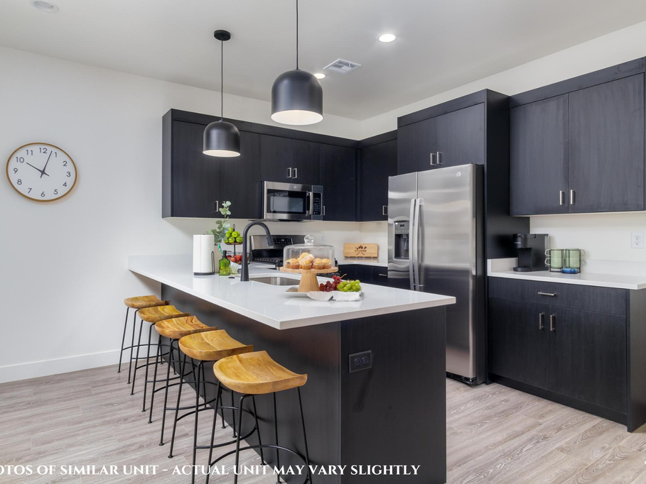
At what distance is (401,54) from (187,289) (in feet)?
8.41

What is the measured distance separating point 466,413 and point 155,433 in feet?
6.51

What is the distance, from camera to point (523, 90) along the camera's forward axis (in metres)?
3.70

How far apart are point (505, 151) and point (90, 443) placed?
142 inches

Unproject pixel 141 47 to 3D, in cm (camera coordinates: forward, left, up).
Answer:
(331, 146, 157)

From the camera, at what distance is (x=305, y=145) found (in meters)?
4.62

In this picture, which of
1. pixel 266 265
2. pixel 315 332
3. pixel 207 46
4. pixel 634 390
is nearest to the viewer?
pixel 315 332

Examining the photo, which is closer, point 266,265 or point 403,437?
point 403,437

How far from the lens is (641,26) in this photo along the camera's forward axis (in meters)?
3.02

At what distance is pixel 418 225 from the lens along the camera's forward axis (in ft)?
11.9

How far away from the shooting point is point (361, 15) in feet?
9.37

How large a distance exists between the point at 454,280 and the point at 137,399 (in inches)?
102

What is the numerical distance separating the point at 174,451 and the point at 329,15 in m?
2.89

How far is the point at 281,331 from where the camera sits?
208 cm

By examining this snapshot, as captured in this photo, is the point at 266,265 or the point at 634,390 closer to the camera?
the point at 634,390

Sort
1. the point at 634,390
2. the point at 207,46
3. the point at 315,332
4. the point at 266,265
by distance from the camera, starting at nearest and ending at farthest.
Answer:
the point at 315,332 < the point at 634,390 < the point at 207,46 < the point at 266,265

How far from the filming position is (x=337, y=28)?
3.02 m

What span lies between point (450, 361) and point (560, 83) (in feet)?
7.67

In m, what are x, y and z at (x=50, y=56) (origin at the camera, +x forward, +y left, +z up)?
(3.47, 2.32, 1.58)

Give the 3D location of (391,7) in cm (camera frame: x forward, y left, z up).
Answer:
(276, -45, 155)

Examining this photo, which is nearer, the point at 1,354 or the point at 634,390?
the point at 634,390

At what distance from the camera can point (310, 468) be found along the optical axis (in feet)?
5.95

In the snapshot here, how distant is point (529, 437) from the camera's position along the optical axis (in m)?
2.47
